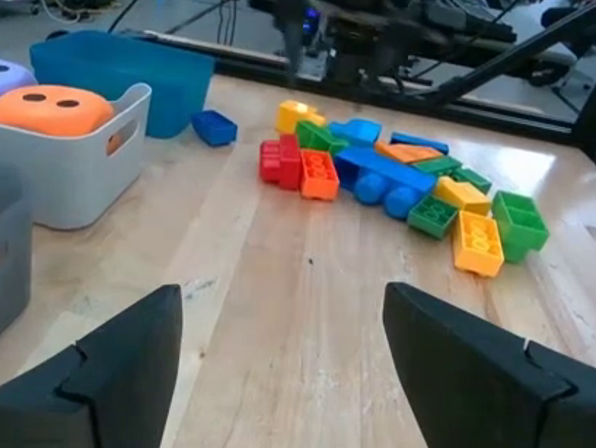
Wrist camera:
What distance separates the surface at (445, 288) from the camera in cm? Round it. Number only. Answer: 39
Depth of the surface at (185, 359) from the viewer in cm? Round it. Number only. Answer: 28
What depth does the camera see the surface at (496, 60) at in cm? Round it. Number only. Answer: 74
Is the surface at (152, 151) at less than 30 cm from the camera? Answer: no
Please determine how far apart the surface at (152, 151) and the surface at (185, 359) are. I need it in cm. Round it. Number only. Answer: 28
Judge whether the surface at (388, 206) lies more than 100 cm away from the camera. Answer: no
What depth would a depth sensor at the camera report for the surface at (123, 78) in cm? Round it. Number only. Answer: 48
